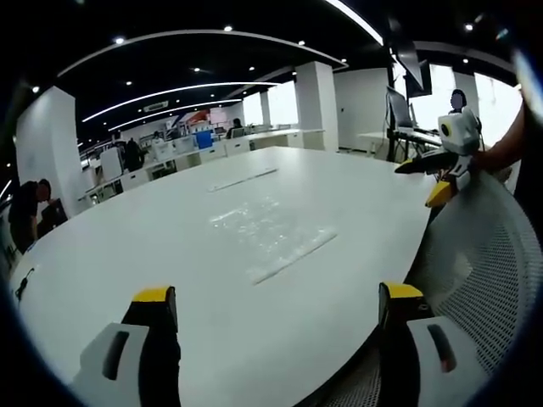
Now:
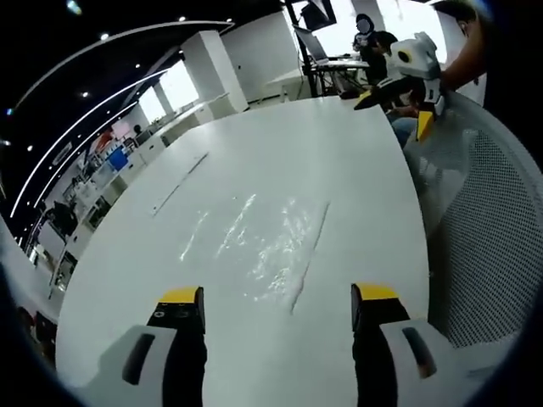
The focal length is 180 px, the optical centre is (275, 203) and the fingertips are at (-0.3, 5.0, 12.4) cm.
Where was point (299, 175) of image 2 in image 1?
[331, 210]
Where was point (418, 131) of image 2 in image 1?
[430, 197]
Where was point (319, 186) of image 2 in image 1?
[339, 222]
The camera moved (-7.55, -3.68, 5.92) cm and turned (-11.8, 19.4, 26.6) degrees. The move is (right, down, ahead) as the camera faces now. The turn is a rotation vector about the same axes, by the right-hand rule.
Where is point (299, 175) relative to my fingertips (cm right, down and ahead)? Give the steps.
Same point in image 1: (331, 210)
Lens distortion: small
With the camera's turn undone = (331, 210) rotated by (11.8, -19.4, -26.6) degrees = (260, 162)
Disparity in x = 260 - 299 = -39 px
Pixels from centre = 260 - 275 = -15 px
Depth = (focal length · move right - pixels from centre · move ahead) / disparity = (180 · (-7.55) - (-15) · 5.92) / (-39) = (-1359 - (-88.8)) / (-39) = -1270.2 / (-39) = 32.6 cm
Right of the camera ≈ 4.5 cm
Down from the camera ≈ -5.0 cm
From the fingertips = (right, down, depth) - fingertips = (4.5, -5.0, 32.6) - (-0.3, 5.0, 12.4) = (4.8, -10.0, 20.2) cm
Is that point where the fingertips would close? no
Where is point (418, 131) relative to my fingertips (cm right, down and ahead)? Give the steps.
Same point in image 1: (430, 197)
Lens distortion: too large to triangulate
Depth by eye ≈ 16.6 cm
Right of the camera ≈ 18.8 cm
Down from the camera ≈ -9.4 cm
From the fingertips = (right, down, depth) - fingertips = (18.8, -9.4, 16.6) - (-0.3, 5.0, 12.4) = (19.1, -14.4, 4.2) cm
Is that point where the fingertips would close? no
